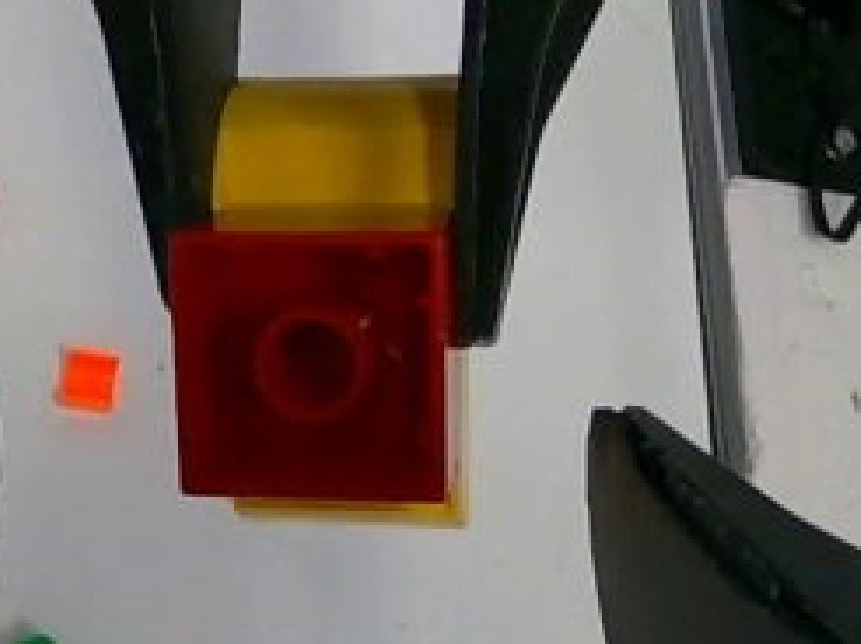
Using the wrist camera's axes, express the position of the red-and-yellow block at (320, 152) relative to the red square lego at (313, 337) as left/right, up/down and forward/back distances.
[A] 0.1 cm right; 2.3 cm up; 1.6 cm forward
[B] 0.1 cm right; 2.3 cm down; 1.6 cm forward
A
Does the red square lego at (313, 337) measure over 5 cm across?
[A] No
[B] Yes
A
